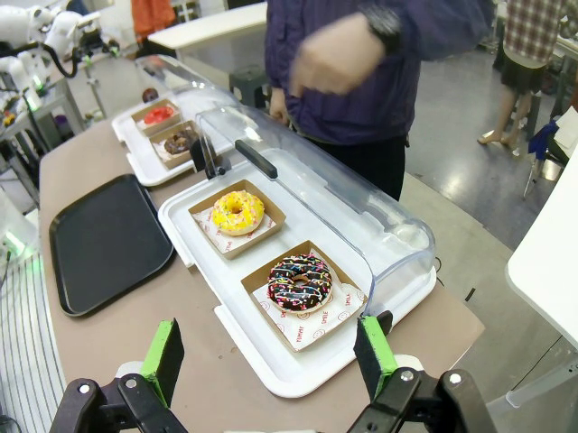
(1) Report the depth value at the sprinkled chocolate donut at x=300, y=282. Give it in meters. No need to be exact. Number only.
Solution: 0.47
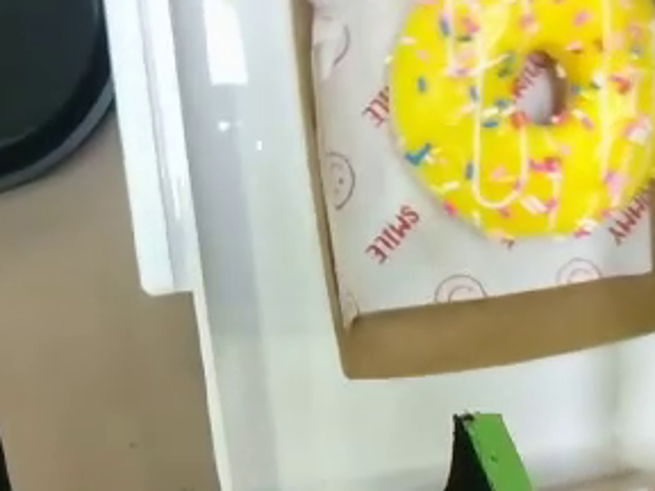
(2) Report the depth value at the spot at pixel x=512, y=69. Give it in meters. No need to be exact. Number only.
Solution: 0.23
